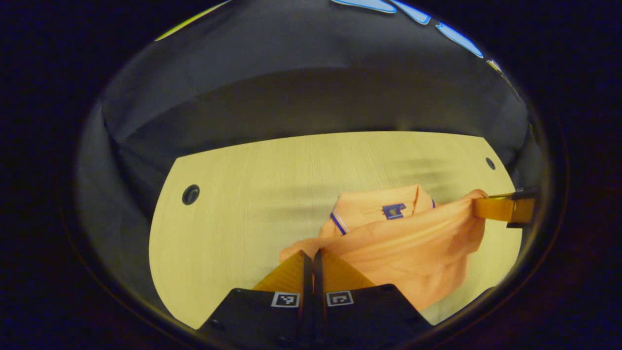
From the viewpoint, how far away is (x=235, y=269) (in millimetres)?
198

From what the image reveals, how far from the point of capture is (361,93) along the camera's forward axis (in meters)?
0.263

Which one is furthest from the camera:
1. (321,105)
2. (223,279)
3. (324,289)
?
(321,105)

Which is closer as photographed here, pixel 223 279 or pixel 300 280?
pixel 300 280

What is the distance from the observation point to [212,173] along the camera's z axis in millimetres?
327

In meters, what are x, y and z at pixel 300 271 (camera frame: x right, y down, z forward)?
(-0.007, 0.074, 0.088)

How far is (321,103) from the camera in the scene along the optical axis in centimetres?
28.6

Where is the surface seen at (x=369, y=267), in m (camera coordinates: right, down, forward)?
(0.076, 0.136, 0.161)

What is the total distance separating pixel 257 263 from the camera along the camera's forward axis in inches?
8.12

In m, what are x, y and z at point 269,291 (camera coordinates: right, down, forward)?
(-0.023, 0.071, 0.061)

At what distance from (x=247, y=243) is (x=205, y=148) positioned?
1.041 feet

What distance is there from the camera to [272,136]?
35.6 cm

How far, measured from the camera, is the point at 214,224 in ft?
0.820

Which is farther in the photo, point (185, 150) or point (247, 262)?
point (185, 150)

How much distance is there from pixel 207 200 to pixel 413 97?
1.719 ft

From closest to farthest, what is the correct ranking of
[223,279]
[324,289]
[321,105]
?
[324,289] < [223,279] < [321,105]

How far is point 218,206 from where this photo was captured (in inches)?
10.70

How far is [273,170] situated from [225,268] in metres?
0.237

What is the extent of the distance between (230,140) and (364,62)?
0.359 meters

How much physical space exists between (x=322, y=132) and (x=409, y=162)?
213mm

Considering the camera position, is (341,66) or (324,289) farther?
(341,66)

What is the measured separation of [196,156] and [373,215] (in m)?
0.474

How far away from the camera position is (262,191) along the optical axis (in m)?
0.285
